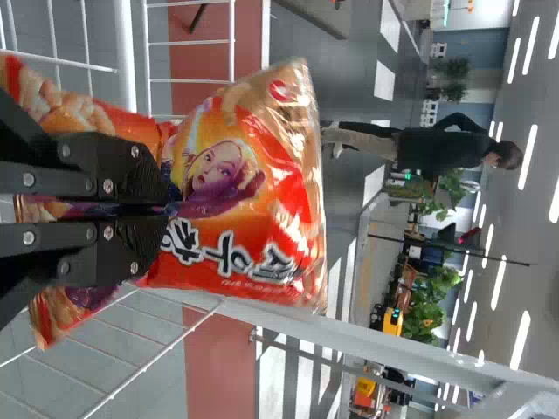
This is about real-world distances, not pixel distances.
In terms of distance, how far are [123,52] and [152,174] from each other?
0.592ft

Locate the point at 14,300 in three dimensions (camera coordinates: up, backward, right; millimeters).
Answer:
(-28, -101, -79)

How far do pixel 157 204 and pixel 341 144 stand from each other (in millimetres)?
3506

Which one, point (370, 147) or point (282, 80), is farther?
point (370, 147)

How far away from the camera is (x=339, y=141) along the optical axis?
330.6 centimetres

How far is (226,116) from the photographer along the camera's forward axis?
6.95 inches

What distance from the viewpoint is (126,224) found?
137 mm

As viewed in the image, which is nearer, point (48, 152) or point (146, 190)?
point (48, 152)

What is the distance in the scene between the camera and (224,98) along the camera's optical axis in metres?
0.183

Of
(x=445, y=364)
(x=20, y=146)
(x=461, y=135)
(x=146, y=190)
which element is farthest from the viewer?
(x=461, y=135)

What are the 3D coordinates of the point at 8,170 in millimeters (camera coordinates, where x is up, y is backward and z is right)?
(10, -94, -76)

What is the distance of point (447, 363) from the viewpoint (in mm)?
204

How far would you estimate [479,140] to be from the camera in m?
2.647

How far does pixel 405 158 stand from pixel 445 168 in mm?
337

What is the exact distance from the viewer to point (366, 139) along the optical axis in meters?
3.133

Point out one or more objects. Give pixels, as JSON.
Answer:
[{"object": "orange snack bag", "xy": [272, 196]}]

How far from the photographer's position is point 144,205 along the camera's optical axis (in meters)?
0.155

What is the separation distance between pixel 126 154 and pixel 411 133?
3.033 metres
